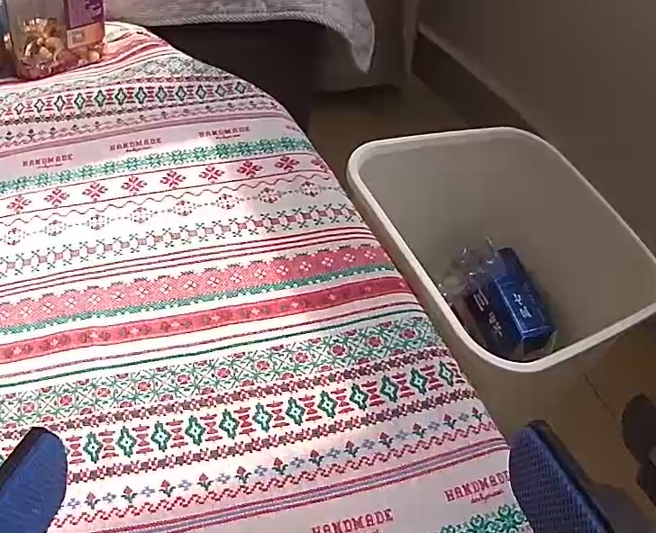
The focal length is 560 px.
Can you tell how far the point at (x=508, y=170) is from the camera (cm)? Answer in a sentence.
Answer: The point at (x=508, y=170) has a depth from the camera of 51.6 centimetres.
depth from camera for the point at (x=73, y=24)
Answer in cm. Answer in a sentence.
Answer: The point at (x=73, y=24) has a depth from the camera of 44.1 centimetres.
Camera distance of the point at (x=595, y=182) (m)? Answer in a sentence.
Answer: In camera coordinates, the point at (x=595, y=182) has a depth of 0.770 metres.
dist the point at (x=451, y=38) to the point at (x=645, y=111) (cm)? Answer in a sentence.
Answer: The real-world distance between the point at (x=451, y=38) and the point at (x=645, y=111) is approximately 43.1 centimetres.
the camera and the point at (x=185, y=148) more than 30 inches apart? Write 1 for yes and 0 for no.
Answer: 0
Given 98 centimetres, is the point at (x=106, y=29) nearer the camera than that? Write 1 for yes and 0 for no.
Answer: 1
